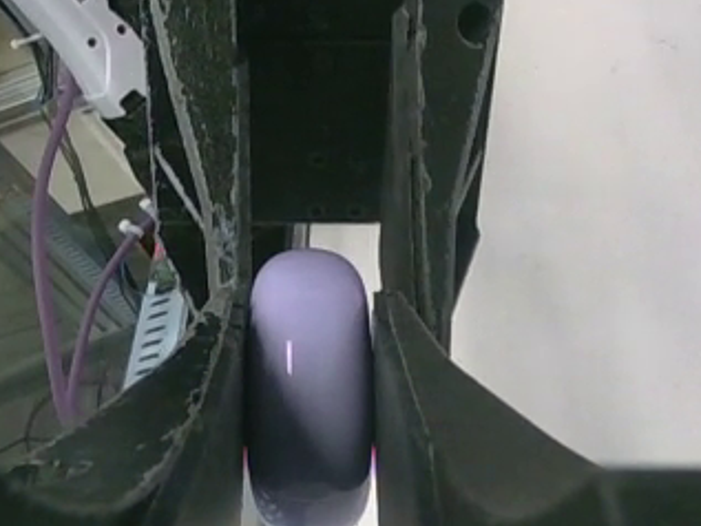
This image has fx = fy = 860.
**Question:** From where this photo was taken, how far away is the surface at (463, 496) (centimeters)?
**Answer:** 6 cm, roughly.

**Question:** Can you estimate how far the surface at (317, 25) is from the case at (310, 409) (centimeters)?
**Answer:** Looks like 10 cm.

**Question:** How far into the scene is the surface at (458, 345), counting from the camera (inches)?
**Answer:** It's 19 in away.

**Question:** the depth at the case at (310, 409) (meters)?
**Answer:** Approximately 0.13 m.

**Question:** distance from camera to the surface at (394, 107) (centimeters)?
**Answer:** Approximately 17 cm.

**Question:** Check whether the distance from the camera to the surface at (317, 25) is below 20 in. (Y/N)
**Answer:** Y

